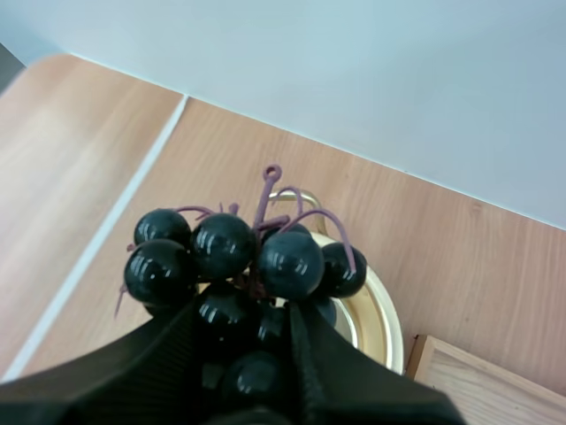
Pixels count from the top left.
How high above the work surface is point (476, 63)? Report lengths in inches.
6.1 in.

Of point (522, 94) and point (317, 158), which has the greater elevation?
Point (522, 94).

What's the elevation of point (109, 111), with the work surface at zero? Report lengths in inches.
0.0 in.

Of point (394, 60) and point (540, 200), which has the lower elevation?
Point (540, 200).

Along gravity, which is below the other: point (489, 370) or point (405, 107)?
Point (489, 370).

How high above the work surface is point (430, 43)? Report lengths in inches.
6.2 in.

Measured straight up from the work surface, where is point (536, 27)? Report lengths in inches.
7.3 in.

